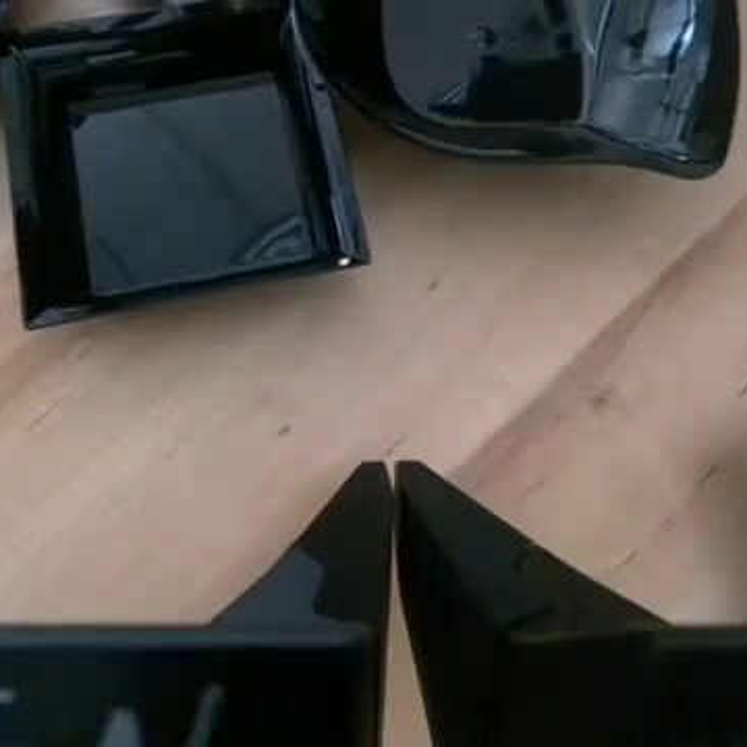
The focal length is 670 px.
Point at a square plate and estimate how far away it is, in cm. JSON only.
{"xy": [183, 194], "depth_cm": 13.8}
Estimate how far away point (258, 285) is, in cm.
12.7
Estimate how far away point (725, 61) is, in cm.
12.4
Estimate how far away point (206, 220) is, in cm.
13.7
